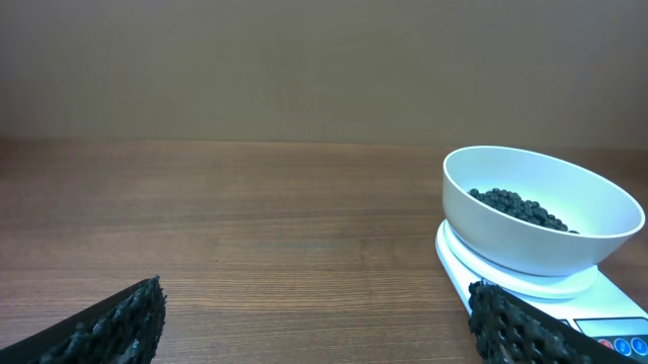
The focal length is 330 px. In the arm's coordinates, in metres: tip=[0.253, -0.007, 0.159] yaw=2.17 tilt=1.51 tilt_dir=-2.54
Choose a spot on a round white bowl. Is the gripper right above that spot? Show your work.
Round white bowl: pixel (539, 251)
Where the gripper would land: below the picture
Gap right in the picture ≈ 0.174 m
Gap up in the picture ≈ 0.133 m
Picture right, in the arm's axes = (cos(yaw), sin(yaw)) = (cos(2.17), sin(2.17)) = (-0.564, 0.826)
Picture up, in the arm's axes = (-sin(yaw), cos(yaw)) = (-0.826, -0.564)
Move = gap right · picture right + gap up · picture up = 0.174 · (-0.564, 0.826) + 0.133 · (-0.826, -0.564) = (-0.208, 0.069) m
Target = tip + move = (0.253, -0.007) + (-0.208, 0.069) = (0.045, 0.062) m
Length of the move = √((-0.208)² + 0.069²) = 0.219 m
Lined up (within 0.02 m)? 0.219 ≥ 0.02, so no
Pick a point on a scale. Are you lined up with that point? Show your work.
Scale: pixel (579, 298)
Where the gripper would land: below the picture
Gap right in the picture ≈ 0.235 m
Gap up in the picture ≈ 0.136 m
Picture right, in the arm's axes = (cos(yaw), sin(yaw)) = (cos(2.17), sin(2.17)) = (-0.564, 0.826)
Picture up, in the arm's axes = (-sin(yaw), cos(yaw)) = (-0.826, -0.564)
Move = gap right · picture right + gap up · picture up = 0.235 · (-0.564, 0.826) + 0.136 · (-0.826, -0.564) = (-0.245, 0.117) m
Target = tip + move = (0.253, -0.007) + (-0.245, 0.117) = (0.008, 0.110) m
Length of the move = √((-0.245)² + 0.117²) = 0.272 m
Lined up (within 0.02 m)? 0.272 ≥ 0.02, so no
